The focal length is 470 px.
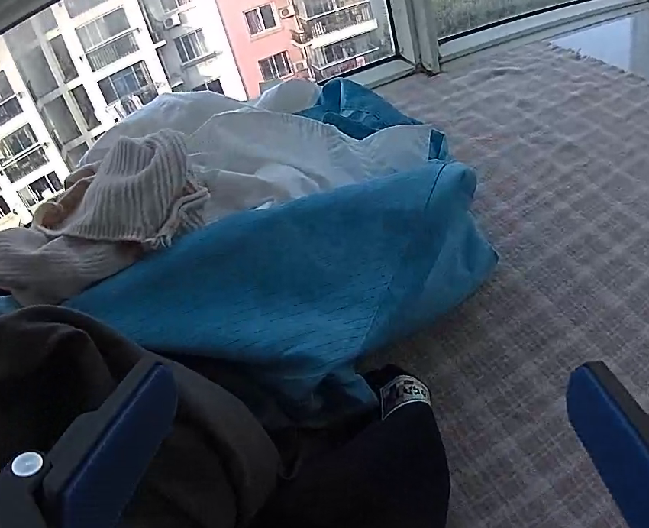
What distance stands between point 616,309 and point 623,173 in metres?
0.186

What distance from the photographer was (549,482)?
0.797ft

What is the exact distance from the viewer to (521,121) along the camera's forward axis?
0.524m

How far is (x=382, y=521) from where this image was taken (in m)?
0.201

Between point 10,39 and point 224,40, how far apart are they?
12.19 inches

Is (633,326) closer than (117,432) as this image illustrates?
No

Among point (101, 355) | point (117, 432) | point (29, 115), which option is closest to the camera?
point (117, 432)

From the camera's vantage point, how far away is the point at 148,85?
0.596 metres

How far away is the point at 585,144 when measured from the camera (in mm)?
464

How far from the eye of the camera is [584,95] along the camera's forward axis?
54.0 centimetres

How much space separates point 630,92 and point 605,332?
424 mm

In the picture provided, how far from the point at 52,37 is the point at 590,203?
67.2cm

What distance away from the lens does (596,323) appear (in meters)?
0.308

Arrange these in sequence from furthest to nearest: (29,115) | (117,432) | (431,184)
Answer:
(29,115) → (431,184) → (117,432)

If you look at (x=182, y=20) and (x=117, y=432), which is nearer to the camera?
(x=117, y=432)

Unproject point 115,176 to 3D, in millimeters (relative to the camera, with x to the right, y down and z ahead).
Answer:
(-129, -51, 266)

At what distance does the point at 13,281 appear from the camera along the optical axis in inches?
9.54

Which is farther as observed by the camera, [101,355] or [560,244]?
[560,244]

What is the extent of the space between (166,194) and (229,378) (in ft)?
0.365

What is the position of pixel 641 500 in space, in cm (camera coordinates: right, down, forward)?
(5.8, 4.7, 6.6)

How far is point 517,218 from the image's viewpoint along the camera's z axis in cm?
40.9

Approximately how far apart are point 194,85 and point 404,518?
0.609 meters

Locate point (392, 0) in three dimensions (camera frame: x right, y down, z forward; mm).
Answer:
(96, -395, 624)
